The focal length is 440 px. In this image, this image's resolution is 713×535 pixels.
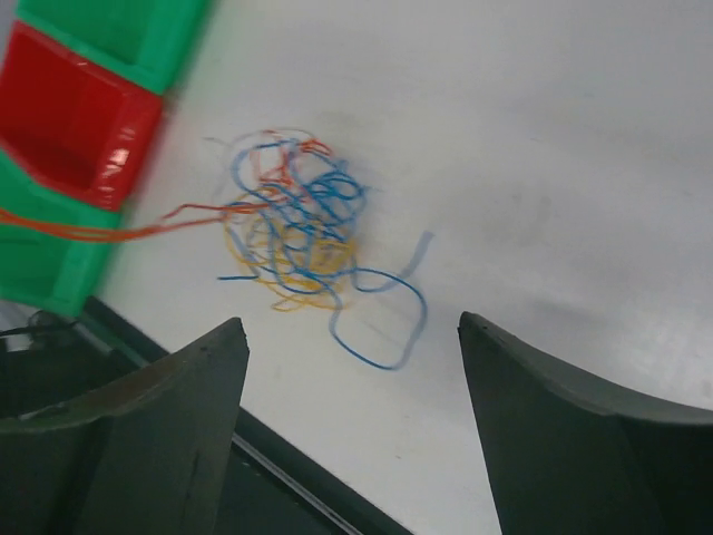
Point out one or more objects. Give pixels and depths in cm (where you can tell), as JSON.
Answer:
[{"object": "green bin", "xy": [111, 33], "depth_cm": 46.6}, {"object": "red bin", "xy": [66, 123], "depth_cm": 48.8}, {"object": "cables", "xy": [295, 229]}]

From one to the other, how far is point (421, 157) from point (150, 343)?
0.31 metres

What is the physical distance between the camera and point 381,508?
301 millimetres

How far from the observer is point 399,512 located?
0.29 m

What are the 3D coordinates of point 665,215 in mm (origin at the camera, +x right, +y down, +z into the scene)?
(168, -33, 236)

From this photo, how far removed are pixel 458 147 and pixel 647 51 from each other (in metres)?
0.12

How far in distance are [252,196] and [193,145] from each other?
9.1cm

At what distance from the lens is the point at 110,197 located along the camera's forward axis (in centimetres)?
41.8

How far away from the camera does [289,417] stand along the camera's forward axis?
33.8 centimetres

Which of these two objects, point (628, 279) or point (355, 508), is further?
point (355, 508)

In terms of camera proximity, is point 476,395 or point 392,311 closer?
point 476,395

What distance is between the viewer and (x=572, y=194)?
10.14 inches

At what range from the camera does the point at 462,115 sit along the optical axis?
0.29 m

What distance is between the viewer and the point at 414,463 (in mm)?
292

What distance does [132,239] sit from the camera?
0.44m

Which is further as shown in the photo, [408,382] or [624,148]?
[408,382]

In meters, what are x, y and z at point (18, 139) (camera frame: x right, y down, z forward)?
(-0.360, -0.144, 0.452)

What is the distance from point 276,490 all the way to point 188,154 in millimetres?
303
